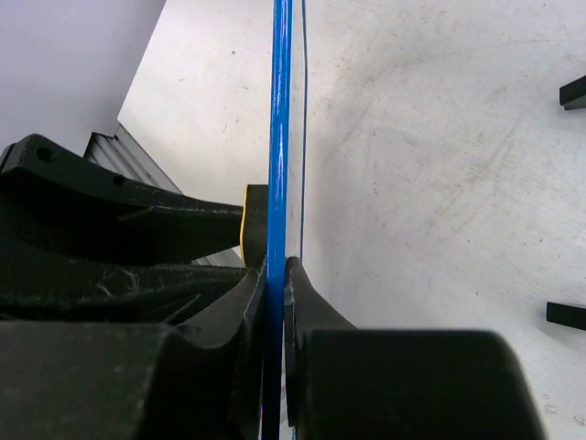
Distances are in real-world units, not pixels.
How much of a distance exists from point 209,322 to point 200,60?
55.3 cm

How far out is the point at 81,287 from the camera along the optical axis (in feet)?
0.456

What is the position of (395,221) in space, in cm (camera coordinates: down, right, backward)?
(-0.4, 9.2, -32.3)

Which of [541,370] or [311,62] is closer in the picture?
[541,370]

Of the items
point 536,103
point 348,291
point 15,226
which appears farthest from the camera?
point 348,291

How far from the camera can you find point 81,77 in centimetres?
65.6

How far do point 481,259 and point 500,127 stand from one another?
0.344 feet

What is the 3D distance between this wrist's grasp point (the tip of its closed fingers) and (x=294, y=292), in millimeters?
48

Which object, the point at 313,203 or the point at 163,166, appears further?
the point at 163,166

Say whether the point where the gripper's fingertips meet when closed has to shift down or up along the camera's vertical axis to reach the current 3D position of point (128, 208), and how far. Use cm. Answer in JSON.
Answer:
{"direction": "up", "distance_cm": 2.5}

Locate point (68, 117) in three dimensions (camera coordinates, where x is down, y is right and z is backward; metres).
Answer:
(-0.206, -0.431, -0.680)

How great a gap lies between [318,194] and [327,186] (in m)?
0.013

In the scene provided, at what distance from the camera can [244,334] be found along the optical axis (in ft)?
0.267

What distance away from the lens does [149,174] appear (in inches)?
23.63

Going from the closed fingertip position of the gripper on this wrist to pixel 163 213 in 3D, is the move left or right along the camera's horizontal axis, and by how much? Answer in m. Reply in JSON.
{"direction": "left", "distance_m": 0.057}

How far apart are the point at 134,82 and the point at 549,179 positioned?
68.2cm

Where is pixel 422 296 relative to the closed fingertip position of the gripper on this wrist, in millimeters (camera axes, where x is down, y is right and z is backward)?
(43, 115, -151)

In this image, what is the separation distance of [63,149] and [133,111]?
1.842ft

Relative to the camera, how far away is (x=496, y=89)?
28.5 cm

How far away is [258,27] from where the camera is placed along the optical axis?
1.542ft

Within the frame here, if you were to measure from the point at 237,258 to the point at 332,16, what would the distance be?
0.988 ft

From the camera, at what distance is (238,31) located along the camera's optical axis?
1.629ft

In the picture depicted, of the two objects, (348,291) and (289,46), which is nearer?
(289,46)

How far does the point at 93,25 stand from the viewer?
62.5cm

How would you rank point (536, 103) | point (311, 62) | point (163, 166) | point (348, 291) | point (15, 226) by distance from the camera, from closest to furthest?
point (15, 226) → point (536, 103) → point (348, 291) → point (311, 62) → point (163, 166)

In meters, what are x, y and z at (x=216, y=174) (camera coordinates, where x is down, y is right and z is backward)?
(-0.069, -0.104, -0.485)

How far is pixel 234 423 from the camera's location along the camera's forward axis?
7.4 centimetres
